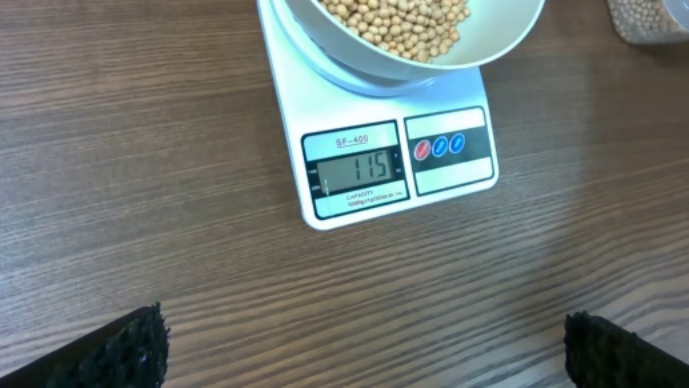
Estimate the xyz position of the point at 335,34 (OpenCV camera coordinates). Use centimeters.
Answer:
(-0.4, -7.8, 20.8)

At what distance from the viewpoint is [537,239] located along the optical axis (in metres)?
0.342

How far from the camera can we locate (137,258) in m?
0.261

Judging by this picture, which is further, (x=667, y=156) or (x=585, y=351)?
(x=667, y=156)

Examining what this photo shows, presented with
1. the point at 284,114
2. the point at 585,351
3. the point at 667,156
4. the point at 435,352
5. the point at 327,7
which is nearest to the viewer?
the point at 585,351

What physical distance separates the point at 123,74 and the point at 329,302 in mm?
191

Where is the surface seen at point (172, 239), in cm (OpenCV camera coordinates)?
(-10.2, 2.7, 26.7)

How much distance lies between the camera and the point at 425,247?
1.027 ft

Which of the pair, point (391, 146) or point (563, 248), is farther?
point (563, 248)

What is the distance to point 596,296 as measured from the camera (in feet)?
1.158

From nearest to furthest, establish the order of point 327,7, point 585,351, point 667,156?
1. point 585,351
2. point 327,7
3. point 667,156

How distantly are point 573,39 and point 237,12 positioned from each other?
0.961 feet

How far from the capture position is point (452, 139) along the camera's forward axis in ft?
1.002

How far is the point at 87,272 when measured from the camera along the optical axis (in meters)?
0.253

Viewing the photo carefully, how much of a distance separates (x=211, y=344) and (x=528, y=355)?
234mm

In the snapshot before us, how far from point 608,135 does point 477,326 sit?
0.705ft

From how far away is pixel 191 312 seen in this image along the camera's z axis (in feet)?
0.873

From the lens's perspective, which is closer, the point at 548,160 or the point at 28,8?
the point at 28,8

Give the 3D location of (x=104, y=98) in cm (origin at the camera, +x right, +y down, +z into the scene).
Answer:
(-14.1, -5.7, 26.4)

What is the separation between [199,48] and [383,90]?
0.121 m

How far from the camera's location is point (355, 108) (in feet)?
0.927

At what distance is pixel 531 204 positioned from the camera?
34.3 cm

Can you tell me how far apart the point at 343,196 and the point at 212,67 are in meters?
0.118
